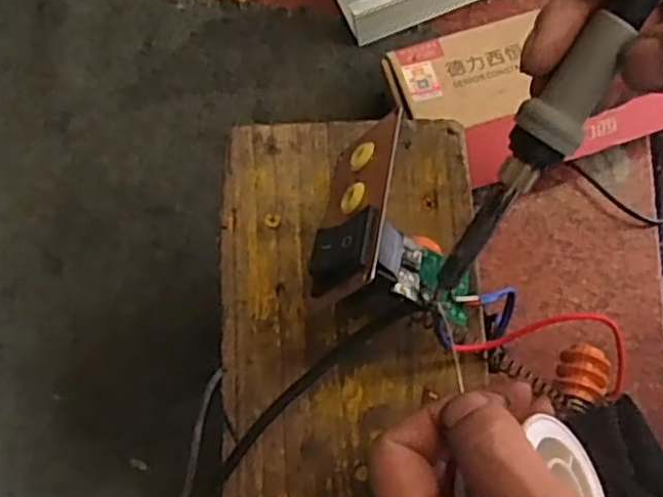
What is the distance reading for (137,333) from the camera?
0.505 metres

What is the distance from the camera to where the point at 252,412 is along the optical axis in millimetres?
295

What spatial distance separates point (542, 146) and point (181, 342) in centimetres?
33.6

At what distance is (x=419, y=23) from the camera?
1.754 ft

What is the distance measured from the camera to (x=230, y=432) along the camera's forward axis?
0.293 m

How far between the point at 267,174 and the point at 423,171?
68 millimetres

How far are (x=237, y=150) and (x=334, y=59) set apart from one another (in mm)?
238

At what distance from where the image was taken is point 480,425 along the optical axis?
0.683ft

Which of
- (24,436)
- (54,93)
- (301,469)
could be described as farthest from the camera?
(54,93)

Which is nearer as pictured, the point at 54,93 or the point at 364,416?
the point at 364,416

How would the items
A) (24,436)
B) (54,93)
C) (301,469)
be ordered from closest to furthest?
(301,469)
(24,436)
(54,93)

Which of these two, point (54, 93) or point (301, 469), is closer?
point (301, 469)

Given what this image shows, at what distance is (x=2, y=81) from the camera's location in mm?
559

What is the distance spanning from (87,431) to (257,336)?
0.790ft

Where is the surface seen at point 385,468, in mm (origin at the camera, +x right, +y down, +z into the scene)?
(18, 69, 222)

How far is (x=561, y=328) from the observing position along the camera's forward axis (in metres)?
0.471

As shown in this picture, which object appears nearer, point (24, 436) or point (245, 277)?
point (245, 277)

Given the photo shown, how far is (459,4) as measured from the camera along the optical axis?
1.740 feet

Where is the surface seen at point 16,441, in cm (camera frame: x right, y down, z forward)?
(-19.7, 12.5, 49.4)

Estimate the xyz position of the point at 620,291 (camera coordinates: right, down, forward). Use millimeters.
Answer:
(203, 30, 472)

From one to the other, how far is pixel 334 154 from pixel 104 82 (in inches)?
11.65

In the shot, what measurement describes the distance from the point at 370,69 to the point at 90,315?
0.261m

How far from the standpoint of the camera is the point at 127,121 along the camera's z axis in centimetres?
54.5
